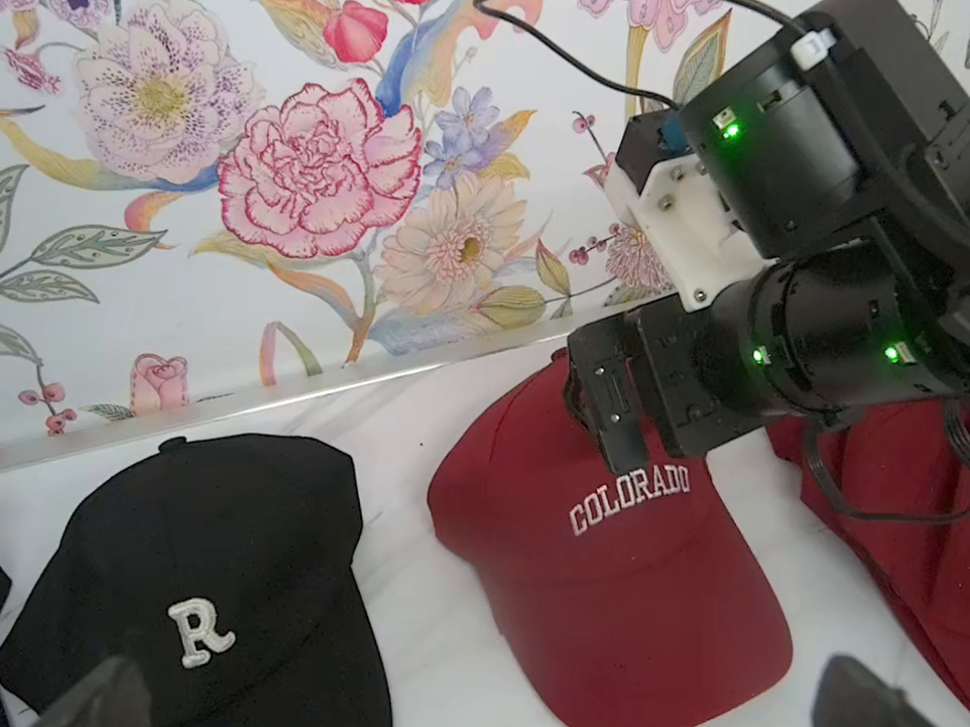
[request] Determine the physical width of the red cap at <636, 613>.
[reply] I'd put it at 14.8 cm.
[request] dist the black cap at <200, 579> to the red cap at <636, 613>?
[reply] It's about 23.1 cm.
